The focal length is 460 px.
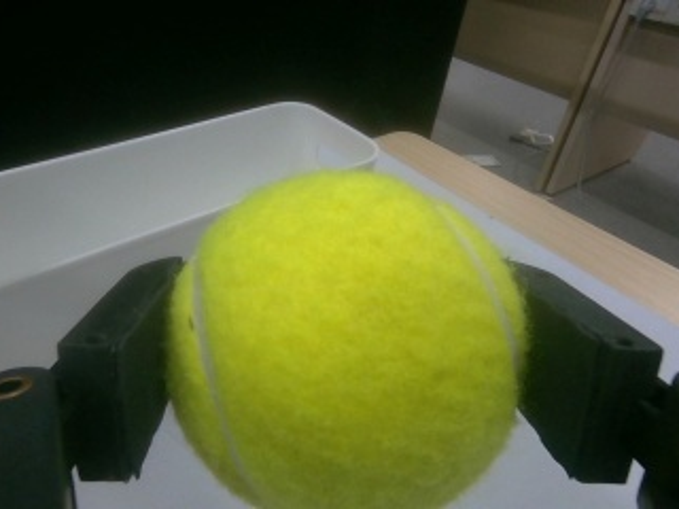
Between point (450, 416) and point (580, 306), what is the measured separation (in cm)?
3.0

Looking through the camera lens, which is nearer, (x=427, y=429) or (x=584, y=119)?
(x=427, y=429)

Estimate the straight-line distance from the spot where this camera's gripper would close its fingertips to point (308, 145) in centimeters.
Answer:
24.0

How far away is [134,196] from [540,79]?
5.463ft

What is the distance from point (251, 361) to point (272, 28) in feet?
3.65

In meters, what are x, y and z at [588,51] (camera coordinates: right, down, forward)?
(0.754, -0.618, 1.481)

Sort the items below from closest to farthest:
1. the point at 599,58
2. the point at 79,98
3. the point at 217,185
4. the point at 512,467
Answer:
the point at 512,467, the point at 217,185, the point at 79,98, the point at 599,58

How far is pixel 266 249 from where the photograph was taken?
0.07 metres

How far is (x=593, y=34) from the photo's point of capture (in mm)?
1462

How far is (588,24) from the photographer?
1458mm

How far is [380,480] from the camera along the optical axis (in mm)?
72

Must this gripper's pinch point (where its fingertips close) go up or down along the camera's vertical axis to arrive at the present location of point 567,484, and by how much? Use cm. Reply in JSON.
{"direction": "down", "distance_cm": 10.2}

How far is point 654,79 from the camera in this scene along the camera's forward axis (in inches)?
54.97

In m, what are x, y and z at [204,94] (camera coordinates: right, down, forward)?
(-0.311, -0.368, 1.032)

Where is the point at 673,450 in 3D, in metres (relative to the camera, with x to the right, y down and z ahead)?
(0.044, 0.026, 0.065)

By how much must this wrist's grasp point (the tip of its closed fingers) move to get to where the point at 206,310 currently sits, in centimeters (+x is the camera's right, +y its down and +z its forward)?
(-1.9, 0.0, -4.1)

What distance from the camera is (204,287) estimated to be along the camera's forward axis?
0.07m

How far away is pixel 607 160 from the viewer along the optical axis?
189.3 centimetres

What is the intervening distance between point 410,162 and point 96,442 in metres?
0.48

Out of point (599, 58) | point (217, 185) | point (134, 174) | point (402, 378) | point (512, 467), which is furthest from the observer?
point (599, 58)

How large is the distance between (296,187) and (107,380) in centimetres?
4.3

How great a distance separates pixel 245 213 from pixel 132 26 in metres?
0.96

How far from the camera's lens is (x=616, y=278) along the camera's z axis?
1.283 feet

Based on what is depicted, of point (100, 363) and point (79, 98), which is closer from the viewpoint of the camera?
point (100, 363)

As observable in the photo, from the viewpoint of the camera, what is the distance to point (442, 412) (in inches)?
2.83

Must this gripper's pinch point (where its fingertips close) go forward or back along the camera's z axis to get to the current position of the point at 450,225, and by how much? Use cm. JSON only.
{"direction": "back", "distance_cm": 3.3}

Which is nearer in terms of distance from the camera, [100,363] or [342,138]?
[100,363]
